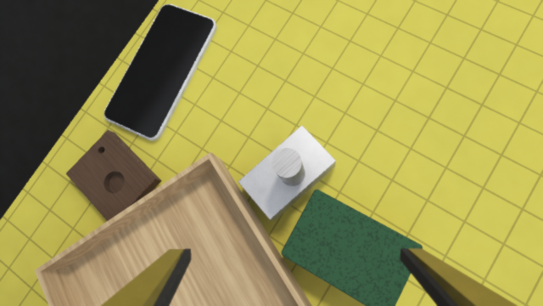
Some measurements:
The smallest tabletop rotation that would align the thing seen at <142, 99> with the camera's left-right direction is 65 degrees.
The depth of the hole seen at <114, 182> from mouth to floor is 1.0 centimeters.
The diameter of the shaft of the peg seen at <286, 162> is 2.3 centimeters.
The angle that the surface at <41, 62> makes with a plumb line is 0 degrees.
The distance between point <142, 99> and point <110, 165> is 7.9 centimeters.
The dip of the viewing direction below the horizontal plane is 75 degrees.
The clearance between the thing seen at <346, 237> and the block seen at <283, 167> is 0.7 centimeters.
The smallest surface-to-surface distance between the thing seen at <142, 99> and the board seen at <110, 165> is 0.9 centimeters.
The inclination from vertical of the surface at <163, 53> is 90 degrees.
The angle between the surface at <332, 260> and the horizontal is 0 degrees.
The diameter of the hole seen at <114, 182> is 2.3 centimeters.
